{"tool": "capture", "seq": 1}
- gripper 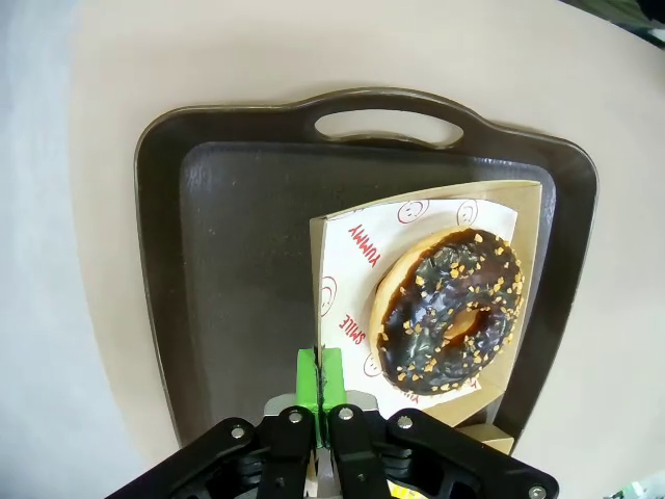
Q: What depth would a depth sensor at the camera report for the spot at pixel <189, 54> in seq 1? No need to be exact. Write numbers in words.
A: Nineteen centimetres
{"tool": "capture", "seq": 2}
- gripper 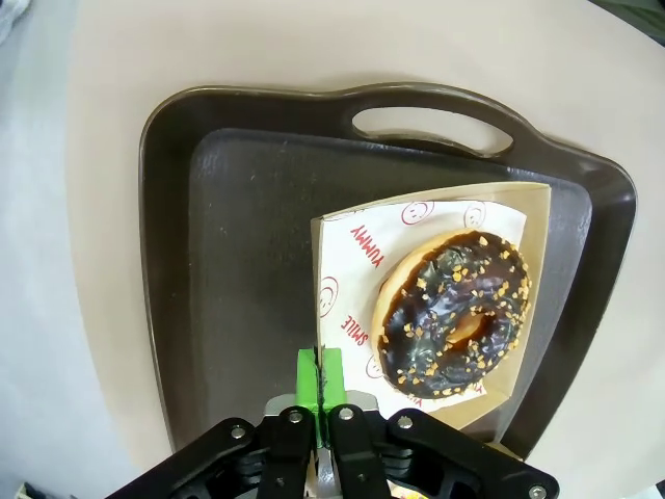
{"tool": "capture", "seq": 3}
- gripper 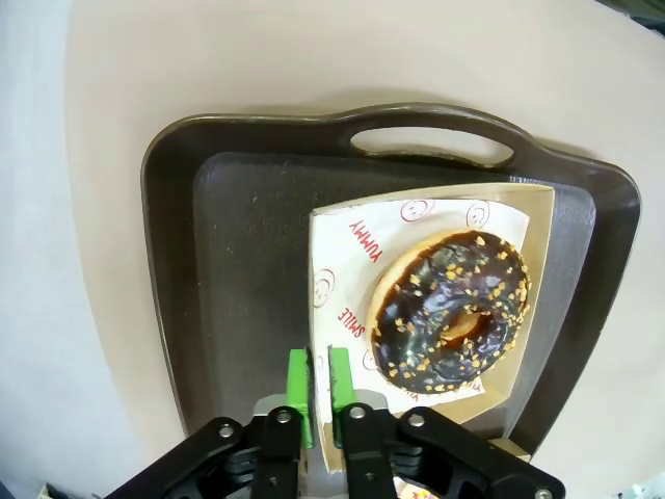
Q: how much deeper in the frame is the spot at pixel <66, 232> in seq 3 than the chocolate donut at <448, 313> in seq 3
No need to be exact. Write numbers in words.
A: Five centimetres
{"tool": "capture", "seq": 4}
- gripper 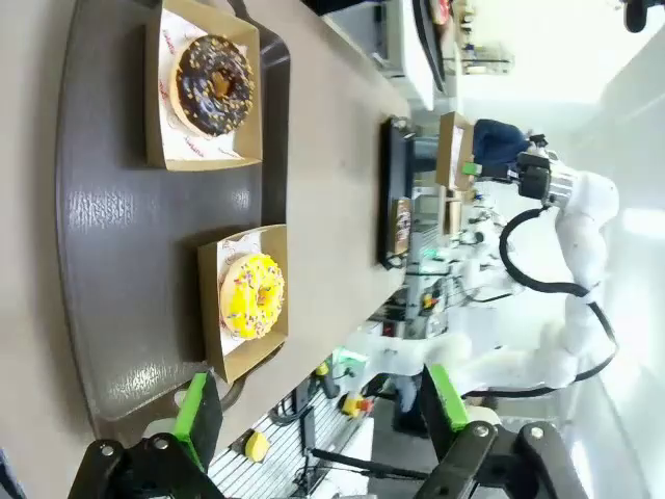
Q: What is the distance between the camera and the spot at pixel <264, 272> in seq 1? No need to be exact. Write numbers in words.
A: Twenty-four centimetres
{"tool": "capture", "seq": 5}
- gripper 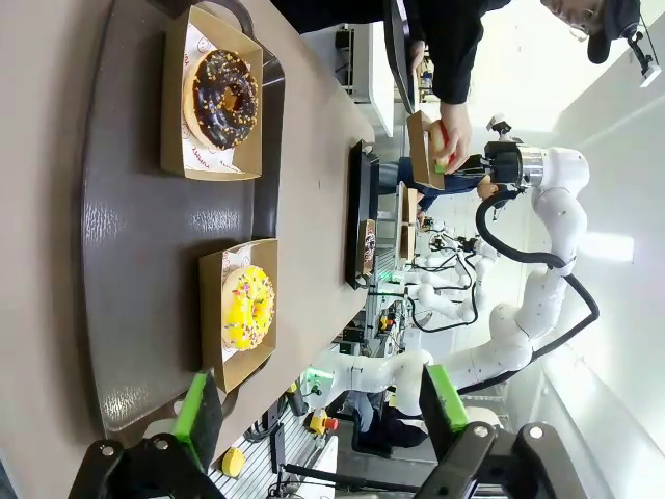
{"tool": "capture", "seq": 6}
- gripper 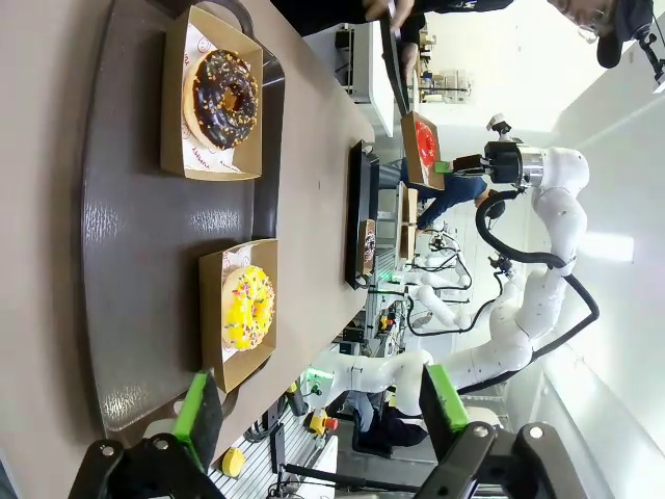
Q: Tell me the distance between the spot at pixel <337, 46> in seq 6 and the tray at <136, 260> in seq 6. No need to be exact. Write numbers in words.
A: Three hundred sixty-seven centimetres
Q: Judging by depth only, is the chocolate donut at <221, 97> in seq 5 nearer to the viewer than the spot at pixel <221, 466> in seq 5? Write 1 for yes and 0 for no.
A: 1
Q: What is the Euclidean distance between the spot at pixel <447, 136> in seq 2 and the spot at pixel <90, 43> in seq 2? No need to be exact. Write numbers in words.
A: Twenty-one centimetres
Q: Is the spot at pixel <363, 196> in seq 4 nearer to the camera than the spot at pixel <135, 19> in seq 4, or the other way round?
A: The spot at pixel <135, 19> in seq 4
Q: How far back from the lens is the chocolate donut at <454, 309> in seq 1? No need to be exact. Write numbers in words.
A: Sixteen centimetres
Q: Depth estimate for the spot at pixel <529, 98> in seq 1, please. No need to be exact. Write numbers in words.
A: Twenty-one centimetres
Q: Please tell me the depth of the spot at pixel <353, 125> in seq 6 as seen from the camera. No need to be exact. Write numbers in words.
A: Ninety-three centimetres
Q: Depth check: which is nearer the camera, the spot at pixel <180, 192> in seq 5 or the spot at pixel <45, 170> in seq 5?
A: The spot at pixel <45, 170> in seq 5
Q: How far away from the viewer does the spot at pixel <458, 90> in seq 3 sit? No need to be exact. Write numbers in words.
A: Eighteen centimetres
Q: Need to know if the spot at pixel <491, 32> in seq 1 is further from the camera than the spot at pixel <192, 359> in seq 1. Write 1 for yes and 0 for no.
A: 0
